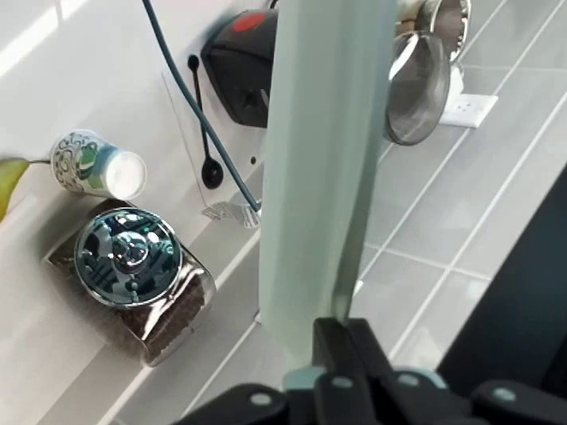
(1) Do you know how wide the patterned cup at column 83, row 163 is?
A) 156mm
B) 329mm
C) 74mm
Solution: C
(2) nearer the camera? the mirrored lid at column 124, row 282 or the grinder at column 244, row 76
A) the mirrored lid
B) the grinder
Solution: A
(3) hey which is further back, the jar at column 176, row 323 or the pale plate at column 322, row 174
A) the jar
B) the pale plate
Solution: A
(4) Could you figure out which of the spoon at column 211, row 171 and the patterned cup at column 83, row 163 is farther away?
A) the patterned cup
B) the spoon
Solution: B
